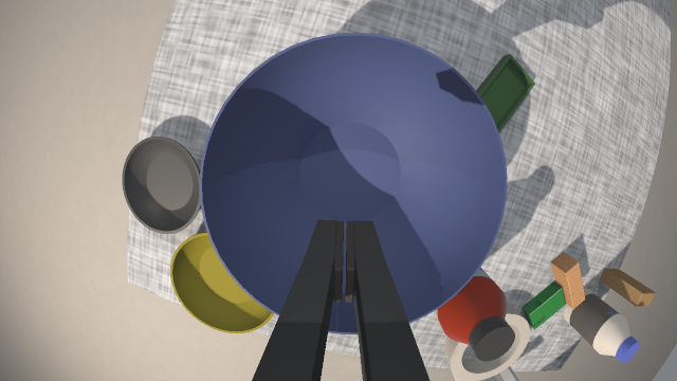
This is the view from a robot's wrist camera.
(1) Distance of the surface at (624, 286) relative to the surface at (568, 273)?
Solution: 114 mm.
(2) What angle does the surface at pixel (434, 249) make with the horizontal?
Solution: 65 deg.
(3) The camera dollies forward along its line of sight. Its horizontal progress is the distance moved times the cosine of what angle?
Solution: 77 deg.
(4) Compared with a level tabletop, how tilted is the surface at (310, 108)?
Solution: 48 deg.
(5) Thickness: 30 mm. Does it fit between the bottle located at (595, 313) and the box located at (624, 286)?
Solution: No.
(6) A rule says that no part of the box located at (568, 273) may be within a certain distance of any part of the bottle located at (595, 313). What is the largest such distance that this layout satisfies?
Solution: 16 mm.
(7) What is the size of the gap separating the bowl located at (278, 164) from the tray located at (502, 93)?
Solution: 46 mm.
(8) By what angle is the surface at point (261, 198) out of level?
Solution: 55 deg.
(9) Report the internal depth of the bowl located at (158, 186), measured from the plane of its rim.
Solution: 18 mm.
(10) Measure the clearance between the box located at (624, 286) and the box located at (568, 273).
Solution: 58 mm.
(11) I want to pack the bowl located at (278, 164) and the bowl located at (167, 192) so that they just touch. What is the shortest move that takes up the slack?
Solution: 50 mm.
